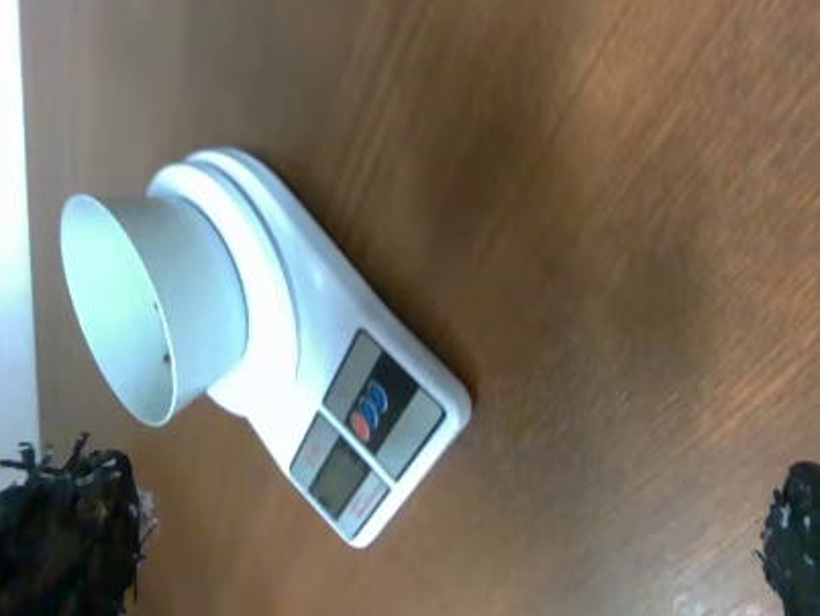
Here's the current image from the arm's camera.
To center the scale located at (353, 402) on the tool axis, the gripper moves 2.2 in to the left and 5.3 in down.
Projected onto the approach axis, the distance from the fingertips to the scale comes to 7.6 in.
